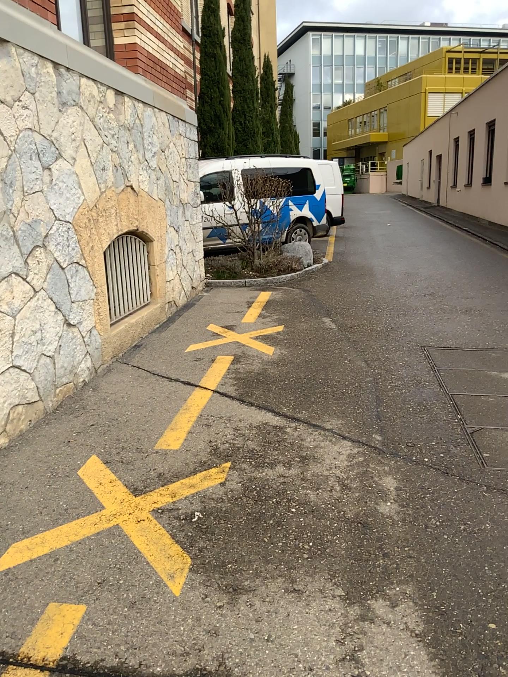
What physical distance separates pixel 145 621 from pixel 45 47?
11.1 ft

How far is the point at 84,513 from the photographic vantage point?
2586 millimetres

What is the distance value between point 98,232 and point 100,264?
25 cm

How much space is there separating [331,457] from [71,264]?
2256 mm

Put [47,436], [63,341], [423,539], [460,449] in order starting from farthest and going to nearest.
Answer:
[63,341], [47,436], [460,449], [423,539]

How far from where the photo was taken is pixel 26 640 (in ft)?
6.29

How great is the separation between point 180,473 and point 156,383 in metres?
1.39

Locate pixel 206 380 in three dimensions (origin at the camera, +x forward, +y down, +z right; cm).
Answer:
(428, 38, -35)

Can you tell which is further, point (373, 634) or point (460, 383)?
point (460, 383)

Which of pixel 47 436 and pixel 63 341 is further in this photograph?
pixel 63 341

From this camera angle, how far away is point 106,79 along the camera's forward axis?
14.2 feet

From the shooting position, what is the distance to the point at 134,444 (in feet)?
10.7

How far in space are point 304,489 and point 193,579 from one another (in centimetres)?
79

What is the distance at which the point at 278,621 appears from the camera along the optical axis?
1968 mm

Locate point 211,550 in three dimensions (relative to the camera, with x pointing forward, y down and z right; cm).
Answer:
(234, 91, -17)

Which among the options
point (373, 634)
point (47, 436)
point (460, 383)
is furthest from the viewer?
point (460, 383)

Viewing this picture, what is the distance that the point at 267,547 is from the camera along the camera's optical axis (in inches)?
92.6

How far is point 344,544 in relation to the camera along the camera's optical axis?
2.36m

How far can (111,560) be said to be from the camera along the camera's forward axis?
7.48ft

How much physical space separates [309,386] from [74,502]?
2.02m

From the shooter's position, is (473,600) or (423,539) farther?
(423,539)

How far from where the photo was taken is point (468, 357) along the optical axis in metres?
4.73

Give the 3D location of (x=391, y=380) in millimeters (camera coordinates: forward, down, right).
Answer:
(4250, 376, 1047)
